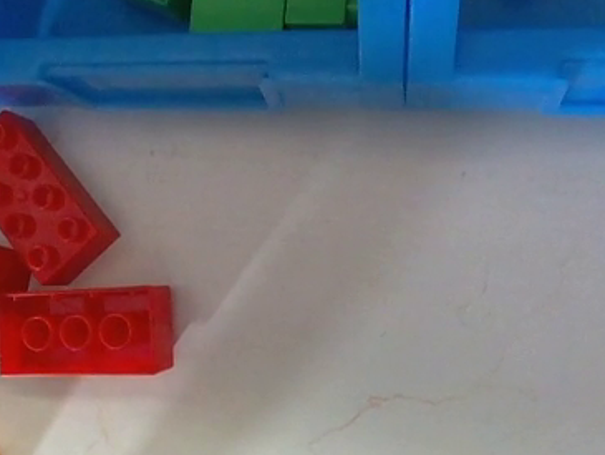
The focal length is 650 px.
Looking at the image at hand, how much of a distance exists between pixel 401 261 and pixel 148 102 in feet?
0.36

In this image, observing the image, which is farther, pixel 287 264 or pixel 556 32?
pixel 287 264

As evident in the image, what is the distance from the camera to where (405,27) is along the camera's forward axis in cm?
17.1

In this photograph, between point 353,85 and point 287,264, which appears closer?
point 353,85

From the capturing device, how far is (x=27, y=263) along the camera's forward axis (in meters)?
0.23

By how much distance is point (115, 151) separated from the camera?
0.841ft

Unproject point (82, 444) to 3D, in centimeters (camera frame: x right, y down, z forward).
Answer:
(-8.9, 8.7, 24.9)

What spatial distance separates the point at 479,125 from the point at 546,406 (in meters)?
0.10

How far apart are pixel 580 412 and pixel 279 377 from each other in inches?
4.06

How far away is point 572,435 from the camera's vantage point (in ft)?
0.73

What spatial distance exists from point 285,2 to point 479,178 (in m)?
0.09

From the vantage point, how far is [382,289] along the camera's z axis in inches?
9.28

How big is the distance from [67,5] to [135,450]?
17.9 cm

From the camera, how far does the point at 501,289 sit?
22.9 centimetres

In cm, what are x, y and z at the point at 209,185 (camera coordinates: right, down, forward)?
(-3.6, -1.6, 24.9)

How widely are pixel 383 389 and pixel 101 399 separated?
0.362 feet

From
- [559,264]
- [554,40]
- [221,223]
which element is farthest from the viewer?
[221,223]

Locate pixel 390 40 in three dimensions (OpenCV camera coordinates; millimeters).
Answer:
(22, -47, 173)

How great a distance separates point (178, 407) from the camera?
24.4 centimetres

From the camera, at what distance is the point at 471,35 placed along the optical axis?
0.596 feet

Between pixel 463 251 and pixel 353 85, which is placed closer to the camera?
pixel 353 85

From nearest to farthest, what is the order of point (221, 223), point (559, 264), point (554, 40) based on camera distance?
point (554, 40) → point (559, 264) → point (221, 223)

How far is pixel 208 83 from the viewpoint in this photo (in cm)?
20.8
